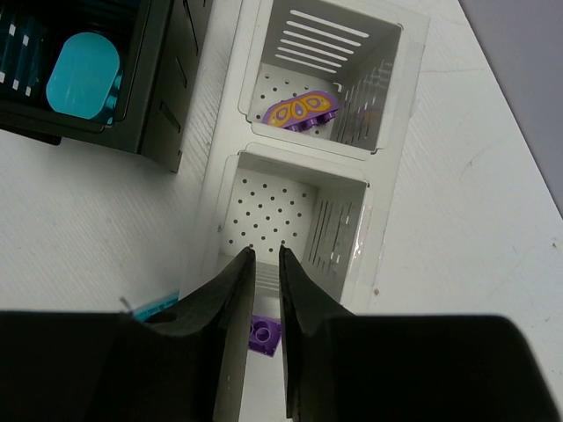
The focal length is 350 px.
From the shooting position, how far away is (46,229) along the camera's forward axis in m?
0.29

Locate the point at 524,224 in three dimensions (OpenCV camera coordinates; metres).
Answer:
(0.256, 0.009, 0.360)

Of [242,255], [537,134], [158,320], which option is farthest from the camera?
[537,134]

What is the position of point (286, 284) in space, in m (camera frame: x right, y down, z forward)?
(0.001, 0.020, 0.101)

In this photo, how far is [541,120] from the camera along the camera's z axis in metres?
0.33

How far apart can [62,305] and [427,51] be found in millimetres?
412

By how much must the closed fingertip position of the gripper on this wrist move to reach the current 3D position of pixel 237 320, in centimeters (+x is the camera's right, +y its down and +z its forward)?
(-0.6, 1.1, -5.7)

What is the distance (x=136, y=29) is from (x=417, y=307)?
33.0 centimetres

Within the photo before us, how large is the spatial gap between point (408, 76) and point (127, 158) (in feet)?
0.77

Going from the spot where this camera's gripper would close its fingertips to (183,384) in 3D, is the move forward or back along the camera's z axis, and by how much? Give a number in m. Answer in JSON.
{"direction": "back", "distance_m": 0.094}

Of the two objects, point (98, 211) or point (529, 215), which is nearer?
point (98, 211)

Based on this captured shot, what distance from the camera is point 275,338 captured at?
0.30m

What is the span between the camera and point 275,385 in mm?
328

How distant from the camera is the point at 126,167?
0.981ft

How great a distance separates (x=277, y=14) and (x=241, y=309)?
0.18 meters

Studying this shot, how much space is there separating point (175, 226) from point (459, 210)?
0.28m

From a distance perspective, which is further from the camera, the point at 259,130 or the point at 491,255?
the point at 491,255

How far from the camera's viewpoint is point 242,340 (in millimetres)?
108

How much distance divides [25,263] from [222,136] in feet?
0.76

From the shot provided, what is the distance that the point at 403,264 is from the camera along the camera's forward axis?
34.1cm

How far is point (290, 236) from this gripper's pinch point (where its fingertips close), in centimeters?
15.1

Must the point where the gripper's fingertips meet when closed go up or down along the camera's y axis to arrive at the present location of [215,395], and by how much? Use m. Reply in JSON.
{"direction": "down", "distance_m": 0.018}

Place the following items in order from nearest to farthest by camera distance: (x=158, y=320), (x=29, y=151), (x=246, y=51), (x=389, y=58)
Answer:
(x=158, y=320) → (x=246, y=51) → (x=389, y=58) → (x=29, y=151)

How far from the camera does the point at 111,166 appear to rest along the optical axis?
0.975ft

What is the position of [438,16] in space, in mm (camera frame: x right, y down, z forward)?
(154, -197, 335)

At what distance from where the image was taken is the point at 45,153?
289 mm

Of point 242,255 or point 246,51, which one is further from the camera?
point 246,51
